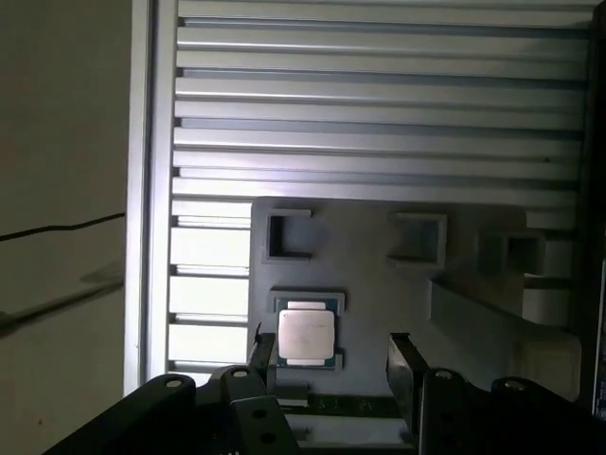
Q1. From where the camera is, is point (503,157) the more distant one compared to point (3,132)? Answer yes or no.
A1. no

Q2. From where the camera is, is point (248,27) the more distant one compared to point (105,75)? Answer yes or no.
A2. no

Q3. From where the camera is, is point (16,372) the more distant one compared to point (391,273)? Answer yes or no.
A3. yes

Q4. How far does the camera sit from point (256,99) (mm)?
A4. 299 millimetres

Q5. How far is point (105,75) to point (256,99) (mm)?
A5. 1059 millimetres

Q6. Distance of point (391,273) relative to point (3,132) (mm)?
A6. 1337 millimetres

